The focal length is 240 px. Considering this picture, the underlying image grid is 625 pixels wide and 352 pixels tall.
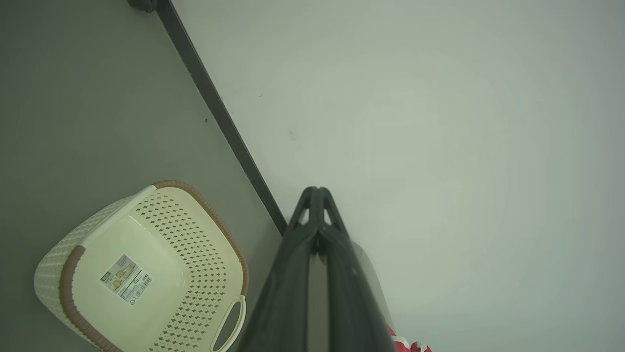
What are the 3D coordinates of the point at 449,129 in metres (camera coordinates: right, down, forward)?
(0.331, -0.137, 0.566)

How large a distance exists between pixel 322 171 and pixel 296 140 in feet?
0.40

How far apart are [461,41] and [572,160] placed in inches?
15.68

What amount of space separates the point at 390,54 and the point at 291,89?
9.51 inches

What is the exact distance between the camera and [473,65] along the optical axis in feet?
1.60

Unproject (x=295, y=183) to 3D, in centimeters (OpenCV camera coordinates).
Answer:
(-5.5, -0.7, 73.8)

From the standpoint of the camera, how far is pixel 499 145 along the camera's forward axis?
557mm

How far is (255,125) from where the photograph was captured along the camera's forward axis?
65.4 centimetres

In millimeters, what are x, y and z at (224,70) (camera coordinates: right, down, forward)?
(-222, -290, 583)

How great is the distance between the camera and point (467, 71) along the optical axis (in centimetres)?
49.9

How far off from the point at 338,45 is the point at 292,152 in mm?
295

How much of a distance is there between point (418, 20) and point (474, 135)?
29.1cm

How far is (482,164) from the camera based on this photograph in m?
0.58

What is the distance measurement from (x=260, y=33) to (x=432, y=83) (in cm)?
40.7

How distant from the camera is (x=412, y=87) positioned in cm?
54.3

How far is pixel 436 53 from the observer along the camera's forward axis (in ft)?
1.63

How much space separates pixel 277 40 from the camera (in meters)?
0.53

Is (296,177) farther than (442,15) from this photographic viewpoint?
Yes

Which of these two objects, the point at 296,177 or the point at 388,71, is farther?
the point at 296,177

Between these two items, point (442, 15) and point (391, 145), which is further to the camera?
point (391, 145)

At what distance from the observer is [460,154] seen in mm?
581
